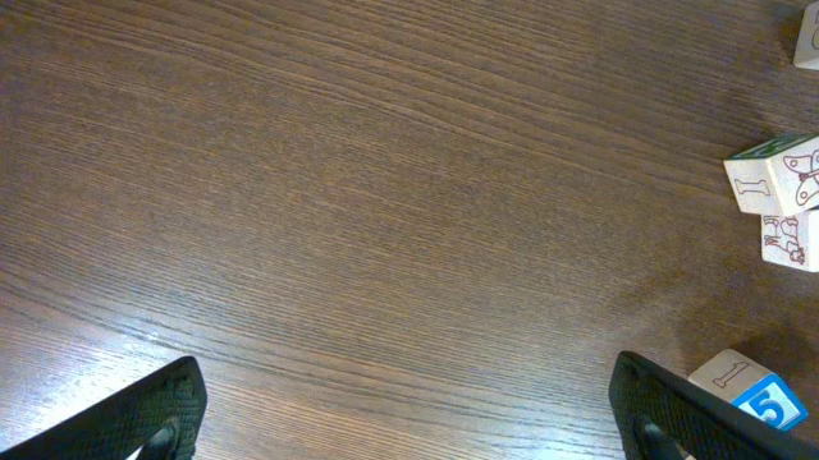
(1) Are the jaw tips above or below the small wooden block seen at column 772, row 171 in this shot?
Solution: below
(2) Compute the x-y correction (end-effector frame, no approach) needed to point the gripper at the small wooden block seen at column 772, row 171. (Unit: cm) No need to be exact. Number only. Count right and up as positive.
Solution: [17, 1]
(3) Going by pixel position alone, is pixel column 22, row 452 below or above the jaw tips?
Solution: below
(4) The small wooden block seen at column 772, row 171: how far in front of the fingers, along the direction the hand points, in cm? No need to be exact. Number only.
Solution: 12
